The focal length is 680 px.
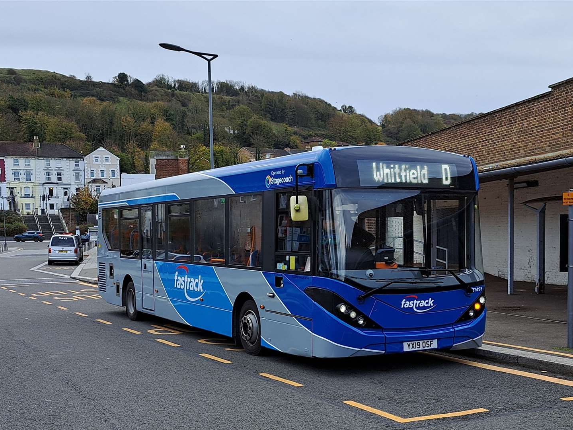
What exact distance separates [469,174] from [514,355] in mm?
2474

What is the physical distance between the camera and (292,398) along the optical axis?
723cm

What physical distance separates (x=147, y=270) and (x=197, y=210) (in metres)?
2.72

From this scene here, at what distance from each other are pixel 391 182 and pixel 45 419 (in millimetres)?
4817

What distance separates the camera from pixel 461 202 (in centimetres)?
913

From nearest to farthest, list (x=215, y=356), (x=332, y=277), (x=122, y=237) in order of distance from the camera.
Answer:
1. (x=332, y=277)
2. (x=215, y=356)
3. (x=122, y=237)

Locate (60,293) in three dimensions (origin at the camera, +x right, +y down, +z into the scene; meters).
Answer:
(-7.58, 2.62, 22.69)

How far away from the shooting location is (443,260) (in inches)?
349

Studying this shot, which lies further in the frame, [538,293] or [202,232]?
[538,293]

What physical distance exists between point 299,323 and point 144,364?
7.69 feet

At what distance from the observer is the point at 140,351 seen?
10.6 meters

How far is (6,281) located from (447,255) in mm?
24472

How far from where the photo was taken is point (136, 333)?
1276cm

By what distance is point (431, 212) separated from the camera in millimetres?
8821

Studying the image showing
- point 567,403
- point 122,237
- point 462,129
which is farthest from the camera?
point 462,129

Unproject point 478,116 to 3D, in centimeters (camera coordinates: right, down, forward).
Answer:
(580, -296, 2047)

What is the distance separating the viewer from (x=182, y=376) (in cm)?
856

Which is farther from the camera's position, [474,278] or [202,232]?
[202,232]

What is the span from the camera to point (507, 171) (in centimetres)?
1477

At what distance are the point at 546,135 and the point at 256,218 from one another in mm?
10452

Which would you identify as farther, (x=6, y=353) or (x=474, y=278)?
(x=6, y=353)

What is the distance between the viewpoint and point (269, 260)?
9406 mm

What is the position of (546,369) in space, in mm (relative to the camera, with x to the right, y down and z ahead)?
(3247, 1923, 8446)
